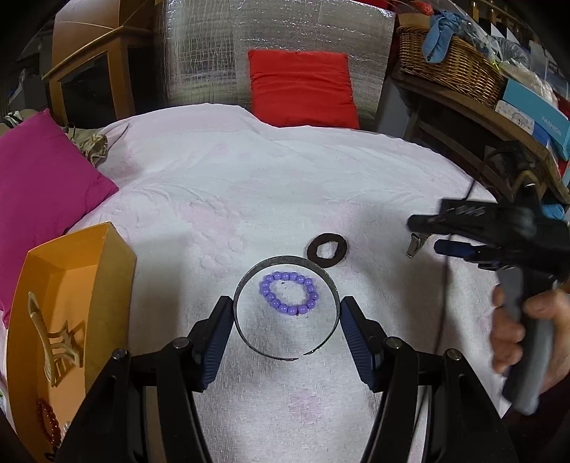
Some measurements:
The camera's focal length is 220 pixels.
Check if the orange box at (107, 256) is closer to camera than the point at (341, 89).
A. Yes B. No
A. Yes
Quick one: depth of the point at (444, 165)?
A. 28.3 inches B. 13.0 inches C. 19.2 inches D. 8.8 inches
C. 19.2 inches
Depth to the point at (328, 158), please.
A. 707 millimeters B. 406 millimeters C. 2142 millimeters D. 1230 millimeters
B. 406 millimeters
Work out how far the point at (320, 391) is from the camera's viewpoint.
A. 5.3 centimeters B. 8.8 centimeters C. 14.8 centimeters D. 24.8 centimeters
C. 14.8 centimeters
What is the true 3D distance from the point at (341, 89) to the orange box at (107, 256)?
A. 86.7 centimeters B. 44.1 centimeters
A. 86.7 centimeters
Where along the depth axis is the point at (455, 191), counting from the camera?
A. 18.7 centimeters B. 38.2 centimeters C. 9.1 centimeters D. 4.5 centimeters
B. 38.2 centimeters
